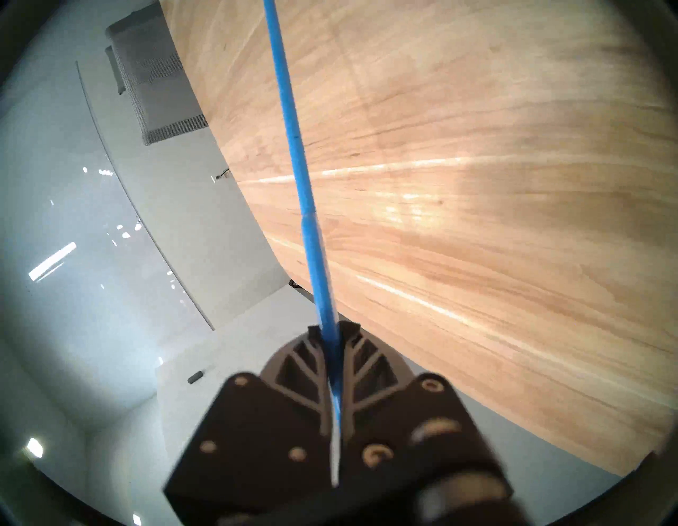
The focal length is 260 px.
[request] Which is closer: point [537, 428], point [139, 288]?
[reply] Point [537, 428]
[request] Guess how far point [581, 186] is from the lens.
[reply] 12.1 centimeters
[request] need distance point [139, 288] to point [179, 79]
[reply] 196.8 centimeters
